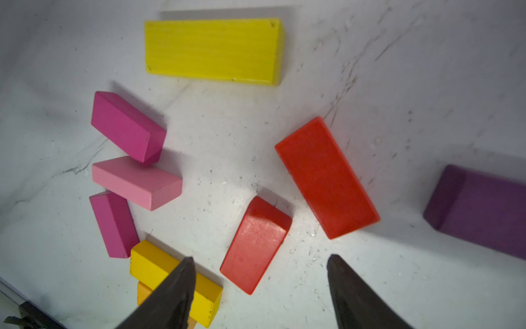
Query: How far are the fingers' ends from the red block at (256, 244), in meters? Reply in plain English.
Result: The straight-line distance between the gripper tips and the red block at (256, 244) is 0.026 m.
